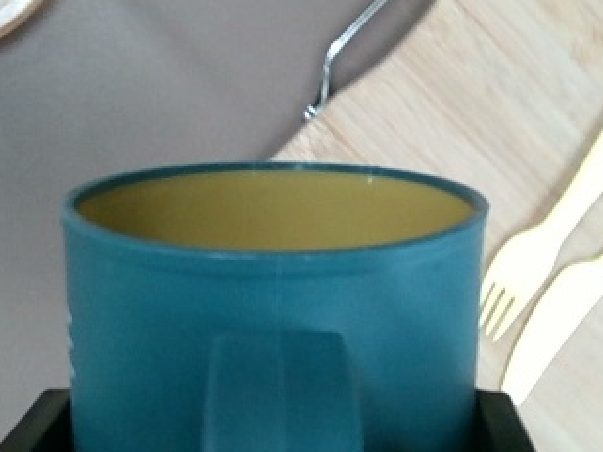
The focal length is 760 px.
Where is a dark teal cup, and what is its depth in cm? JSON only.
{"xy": [275, 316], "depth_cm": 10.9}
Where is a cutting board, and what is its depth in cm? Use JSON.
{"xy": [494, 96], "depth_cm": 37.2}
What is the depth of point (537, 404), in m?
0.36
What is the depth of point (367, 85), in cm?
36.4
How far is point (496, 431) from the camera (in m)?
0.14
